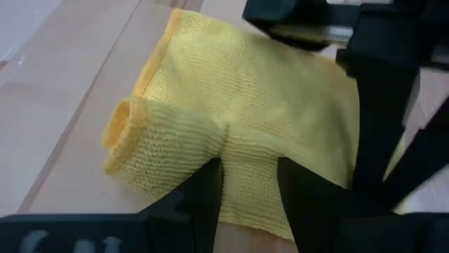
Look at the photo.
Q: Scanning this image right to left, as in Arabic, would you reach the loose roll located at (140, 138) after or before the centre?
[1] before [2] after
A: 2
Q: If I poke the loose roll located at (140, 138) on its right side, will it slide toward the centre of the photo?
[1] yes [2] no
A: 2
